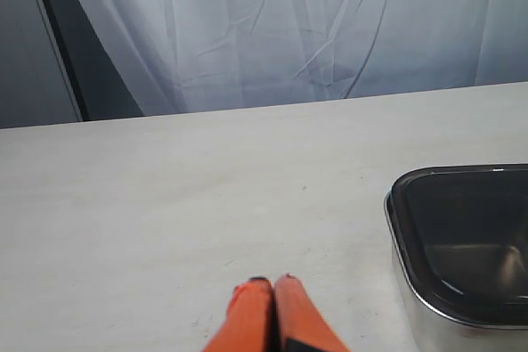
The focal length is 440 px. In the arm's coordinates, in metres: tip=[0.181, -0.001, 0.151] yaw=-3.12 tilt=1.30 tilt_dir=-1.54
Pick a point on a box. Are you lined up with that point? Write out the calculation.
Box: at (465, 342)
Spot straight below the gripper: below the image
Error right in the image: about 0.119 m
Error up in the image: about 0.090 m
Image right, in the arm's axes = (cos(yaw), sin(yaw)) = (cos(-3.12), sin(-3.12)) = (-1.000, -0.022)
Image up, in the arm's axes = (-sin(yaw), cos(yaw)) = (0.022, -1.000)
Move = error right * image right + error up * image up = 0.119 * (-1.000, -0.022) + 0.090 * (0.022, -1.000) = (-0.117, -0.093) m
Target = tip + move = (0.181, -0.001) + (-0.117, -0.093) = (0.064, -0.094) m
Distance to move = sqrt((-0.117)^2 + (-0.093)^2) = 0.149 m
Lined up (within 0.02 m)? 0.149 >= 0.02, so no
